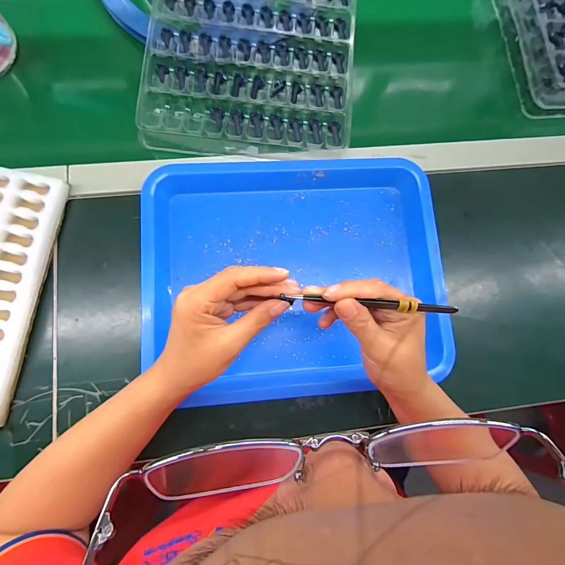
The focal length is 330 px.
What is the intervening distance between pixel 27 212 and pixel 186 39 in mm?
278

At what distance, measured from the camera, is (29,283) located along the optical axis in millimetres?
348

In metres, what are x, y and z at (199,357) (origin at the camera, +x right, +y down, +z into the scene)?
(-0.066, 0.059, 0.259)

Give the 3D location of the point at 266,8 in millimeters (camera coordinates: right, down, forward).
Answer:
(-21, -349, 417)

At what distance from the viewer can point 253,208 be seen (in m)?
0.40

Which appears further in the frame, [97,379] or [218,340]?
[97,379]

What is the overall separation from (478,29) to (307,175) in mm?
436

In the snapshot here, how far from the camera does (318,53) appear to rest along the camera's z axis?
0.42 m

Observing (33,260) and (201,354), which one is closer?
(201,354)

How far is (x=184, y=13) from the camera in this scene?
0.41 meters

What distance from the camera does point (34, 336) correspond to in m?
0.36

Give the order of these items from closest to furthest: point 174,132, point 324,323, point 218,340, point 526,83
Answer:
1. point 218,340
2. point 324,323
3. point 174,132
4. point 526,83

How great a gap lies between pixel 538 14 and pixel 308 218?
423 millimetres

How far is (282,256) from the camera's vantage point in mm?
388

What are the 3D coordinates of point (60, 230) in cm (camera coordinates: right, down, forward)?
(-25.7, -6.0, 37.9)

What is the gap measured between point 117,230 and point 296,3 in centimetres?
36.9

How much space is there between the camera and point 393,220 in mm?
407

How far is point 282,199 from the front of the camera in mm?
403

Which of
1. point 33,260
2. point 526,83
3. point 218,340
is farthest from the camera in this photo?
point 526,83

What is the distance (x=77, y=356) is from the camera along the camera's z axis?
35.7 cm

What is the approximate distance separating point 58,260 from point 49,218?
0.159ft

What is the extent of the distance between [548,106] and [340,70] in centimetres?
28.6

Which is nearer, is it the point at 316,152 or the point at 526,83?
the point at 316,152
